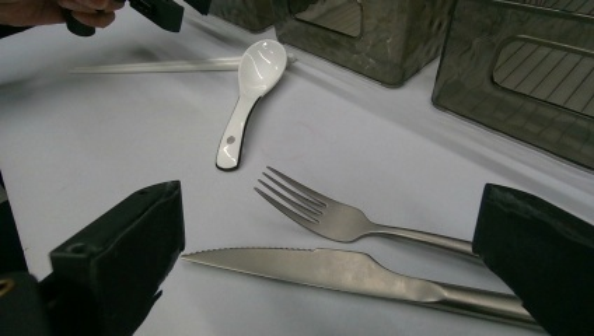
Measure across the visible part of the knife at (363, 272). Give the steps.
Physical span ≈ 1.8 cm
Edges: (360, 292), (367, 255)
Span in pixels = √((367 - 360)² + (292 - 255)²) = 38 px
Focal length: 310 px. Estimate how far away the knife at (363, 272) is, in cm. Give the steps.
Depth = focal length · physical span / span in pixels = 310 · 1.8 / 38 = 14.7 cm
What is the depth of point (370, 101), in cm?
22.9
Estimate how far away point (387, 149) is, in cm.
19.5
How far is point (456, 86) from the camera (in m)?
0.196
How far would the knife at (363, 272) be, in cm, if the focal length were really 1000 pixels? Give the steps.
Depth = focal length · physical span / span in pixels = 1000 · 1.8 / 38 = 47.4 cm
